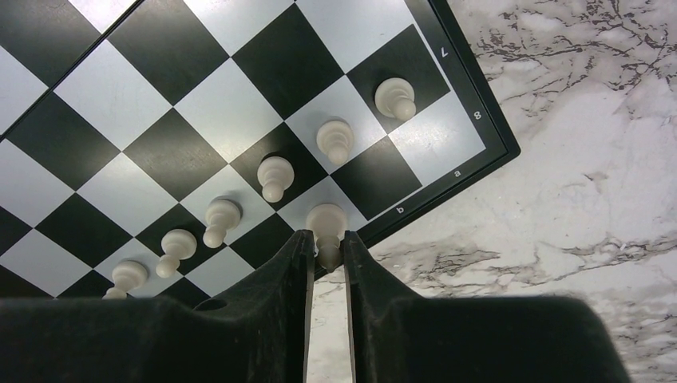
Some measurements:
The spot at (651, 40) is 0 cm above the table.
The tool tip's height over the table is 4 cm.
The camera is 16 cm above the table.
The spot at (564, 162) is 0 cm above the table.
